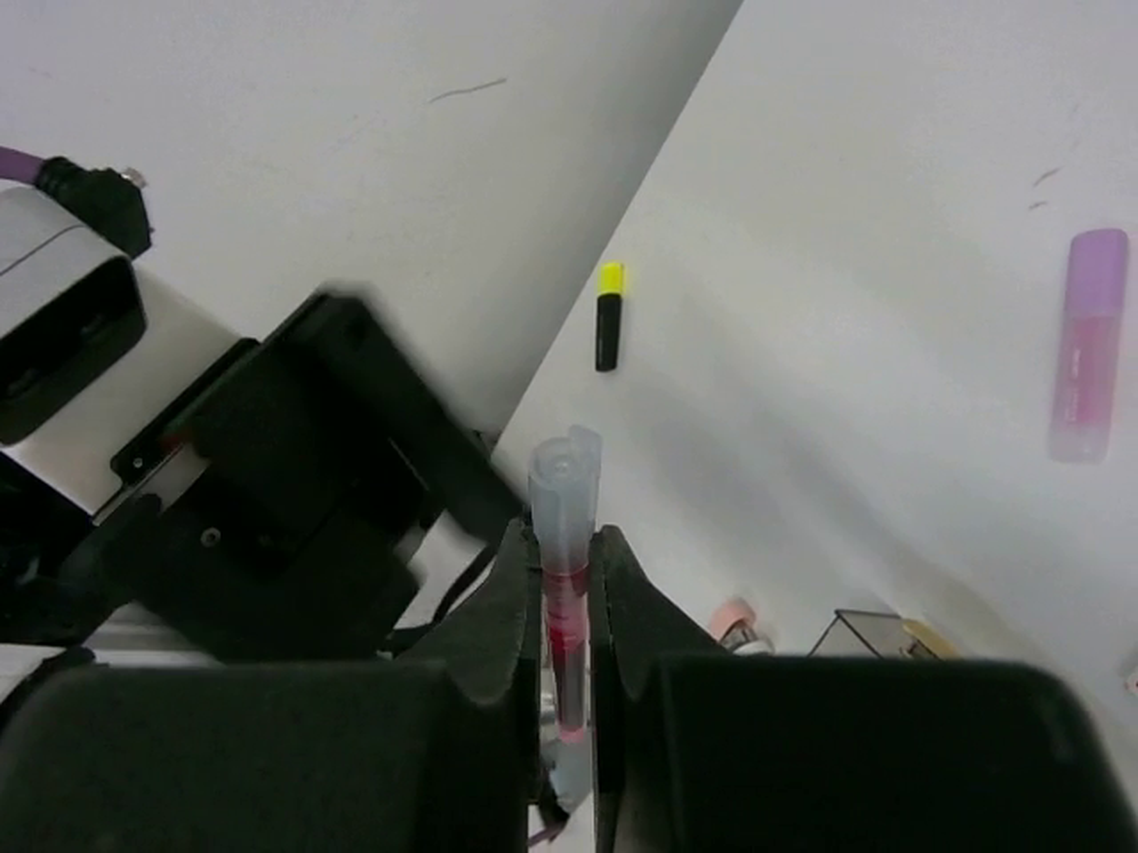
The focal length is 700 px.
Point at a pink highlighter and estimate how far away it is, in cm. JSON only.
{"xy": [1096, 265], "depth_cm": 35.5}
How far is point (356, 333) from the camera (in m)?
0.19
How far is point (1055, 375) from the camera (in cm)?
36.4
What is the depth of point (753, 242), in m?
0.55
